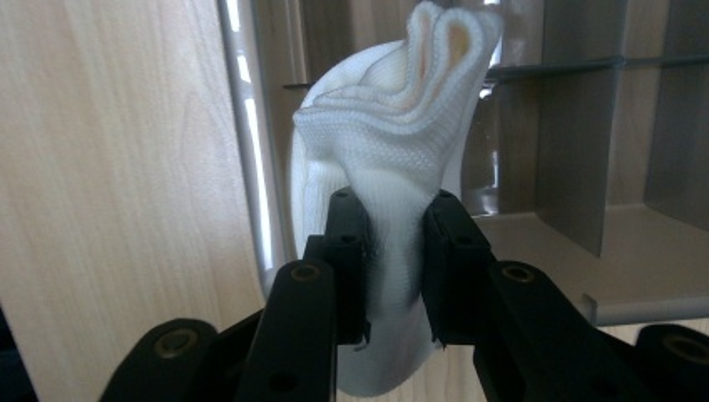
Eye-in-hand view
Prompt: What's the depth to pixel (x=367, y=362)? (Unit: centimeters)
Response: 9.6 centimeters

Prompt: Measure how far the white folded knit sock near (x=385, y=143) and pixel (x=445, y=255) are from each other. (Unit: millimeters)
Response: 32 millimeters

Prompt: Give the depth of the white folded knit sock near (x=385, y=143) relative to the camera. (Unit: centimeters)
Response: 9.1 centimeters

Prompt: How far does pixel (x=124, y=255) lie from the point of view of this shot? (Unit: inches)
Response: 7.5 inches

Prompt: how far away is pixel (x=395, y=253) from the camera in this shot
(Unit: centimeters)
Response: 9.1 centimeters

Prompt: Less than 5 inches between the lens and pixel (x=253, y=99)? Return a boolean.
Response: false

